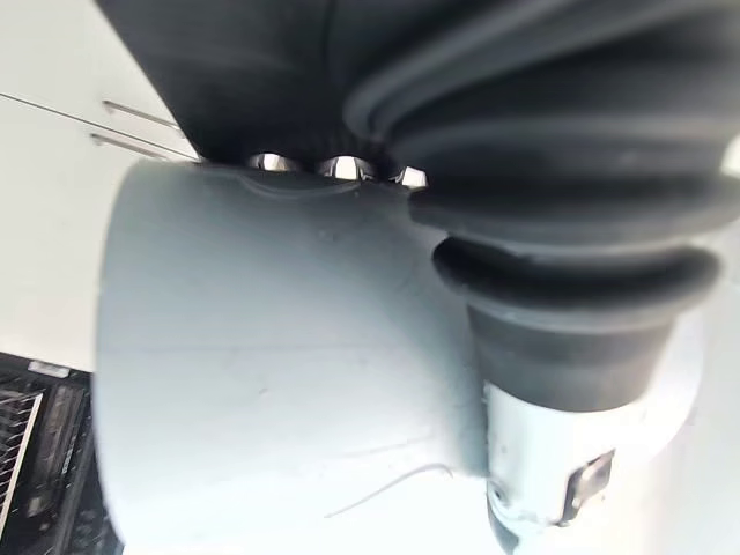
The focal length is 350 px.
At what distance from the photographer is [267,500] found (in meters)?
0.070

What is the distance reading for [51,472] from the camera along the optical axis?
564 millimetres

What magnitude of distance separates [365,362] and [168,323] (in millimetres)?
39

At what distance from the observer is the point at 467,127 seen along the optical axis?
0.050 meters

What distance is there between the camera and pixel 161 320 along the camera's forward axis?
67mm

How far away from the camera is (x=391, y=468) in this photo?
0.074 meters

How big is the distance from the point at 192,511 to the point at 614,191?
0.089 metres

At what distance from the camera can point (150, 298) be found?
6.8cm

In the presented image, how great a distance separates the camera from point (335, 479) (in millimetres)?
72

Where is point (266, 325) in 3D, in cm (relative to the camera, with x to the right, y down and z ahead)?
(-2.3, 0.7, 7.0)

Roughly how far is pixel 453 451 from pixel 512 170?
0.195 feet

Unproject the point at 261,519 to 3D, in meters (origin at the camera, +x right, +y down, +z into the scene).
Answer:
(-0.025, 0.047, 0.072)

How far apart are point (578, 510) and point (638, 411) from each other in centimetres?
2.3

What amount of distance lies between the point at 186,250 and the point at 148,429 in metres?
0.035

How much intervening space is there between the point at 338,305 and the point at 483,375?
33 millimetres

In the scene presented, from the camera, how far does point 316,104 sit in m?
0.069

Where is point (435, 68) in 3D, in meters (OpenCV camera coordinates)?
(0.008, -0.031, 0.049)

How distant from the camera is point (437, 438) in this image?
0.076 metres
